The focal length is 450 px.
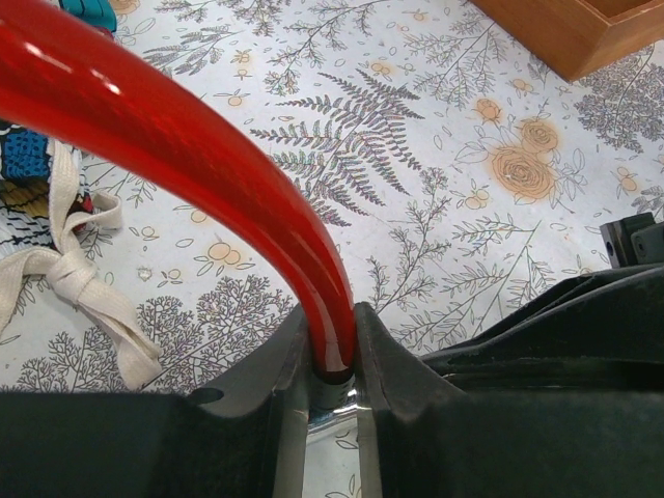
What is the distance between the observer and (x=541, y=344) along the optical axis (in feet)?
0.438

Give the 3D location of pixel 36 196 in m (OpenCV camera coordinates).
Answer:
(-0.145, -0.026, 0.220)

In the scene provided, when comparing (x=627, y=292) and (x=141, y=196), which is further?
(x=141, y=196)

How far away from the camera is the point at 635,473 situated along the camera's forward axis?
0.030 meters

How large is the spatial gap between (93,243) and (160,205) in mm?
37

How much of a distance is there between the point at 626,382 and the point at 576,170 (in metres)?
0.219

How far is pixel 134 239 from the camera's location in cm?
22.4

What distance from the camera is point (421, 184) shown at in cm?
26.8

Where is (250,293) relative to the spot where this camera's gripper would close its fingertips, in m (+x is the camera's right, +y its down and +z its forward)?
(-0.041, 0.001, 0.069)

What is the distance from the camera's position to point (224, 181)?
66 mm

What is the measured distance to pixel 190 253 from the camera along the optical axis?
224 millimetres

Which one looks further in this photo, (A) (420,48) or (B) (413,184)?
(A) (420,48)

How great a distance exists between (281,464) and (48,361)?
0.559 feet

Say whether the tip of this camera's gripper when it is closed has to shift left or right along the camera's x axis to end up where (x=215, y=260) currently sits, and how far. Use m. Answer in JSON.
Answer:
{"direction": "left", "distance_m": 0.059}

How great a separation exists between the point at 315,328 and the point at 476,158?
220 mm

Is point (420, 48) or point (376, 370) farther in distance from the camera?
point (420, 48)

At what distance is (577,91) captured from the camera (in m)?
0.337

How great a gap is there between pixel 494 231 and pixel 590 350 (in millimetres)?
146

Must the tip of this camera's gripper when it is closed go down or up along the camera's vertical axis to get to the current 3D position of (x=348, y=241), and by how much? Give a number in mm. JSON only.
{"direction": "up", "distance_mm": 24}

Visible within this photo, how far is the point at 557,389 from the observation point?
0.130 m

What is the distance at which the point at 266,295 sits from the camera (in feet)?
0.718

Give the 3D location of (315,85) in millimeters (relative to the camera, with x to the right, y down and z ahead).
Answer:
(-11, -109, 298)

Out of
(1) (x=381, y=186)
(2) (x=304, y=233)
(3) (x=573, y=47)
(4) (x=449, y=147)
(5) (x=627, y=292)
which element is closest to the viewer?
(2) (x=304, y=233)

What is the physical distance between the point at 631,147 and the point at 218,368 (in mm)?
315

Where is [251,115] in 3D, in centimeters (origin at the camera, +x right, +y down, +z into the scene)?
(-4.9, -8.2, 27.6)

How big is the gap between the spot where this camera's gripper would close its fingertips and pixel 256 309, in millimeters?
75

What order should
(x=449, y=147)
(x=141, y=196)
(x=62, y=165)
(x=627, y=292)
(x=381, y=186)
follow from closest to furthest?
(x=627, y=292), (x=62, y=165), (x=141, y=196), (x=381, y=186), (x=449, y=147)
